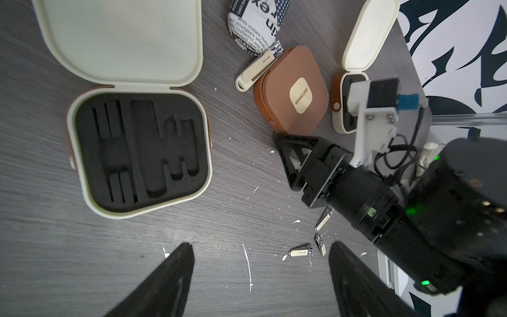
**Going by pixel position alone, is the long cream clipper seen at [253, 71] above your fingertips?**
Yes.

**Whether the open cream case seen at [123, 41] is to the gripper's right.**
no

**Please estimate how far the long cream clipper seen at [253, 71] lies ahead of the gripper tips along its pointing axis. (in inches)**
Still 7.2 inches.

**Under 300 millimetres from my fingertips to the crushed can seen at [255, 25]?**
yes

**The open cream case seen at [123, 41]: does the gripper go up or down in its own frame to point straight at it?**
To aim directly at the open cream case seen at [123, 41], the end effector must shift, in its own frame, up.

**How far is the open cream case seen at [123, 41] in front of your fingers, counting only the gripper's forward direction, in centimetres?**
Close to 10.4 centimetres.

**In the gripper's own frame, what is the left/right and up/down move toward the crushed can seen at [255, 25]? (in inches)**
Aligning the claw with the crushed can seen at [255, 25] in the gripper's own frame takes 0.1 inches to the left and 4.6 inches up.

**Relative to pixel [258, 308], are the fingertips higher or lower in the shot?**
The fingertips are higher in the shot.

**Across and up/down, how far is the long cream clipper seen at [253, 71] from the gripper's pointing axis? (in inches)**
It's 0.2 inches to the left and 2.9 inches up in the gripper's frame.

